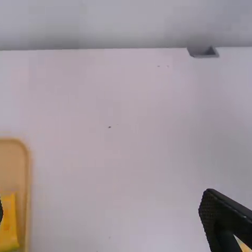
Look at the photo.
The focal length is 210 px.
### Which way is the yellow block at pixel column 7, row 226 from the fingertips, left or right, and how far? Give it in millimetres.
Maybe 103 mm to the left.

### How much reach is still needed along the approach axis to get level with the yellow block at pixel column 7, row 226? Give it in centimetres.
8.4 cm forward.

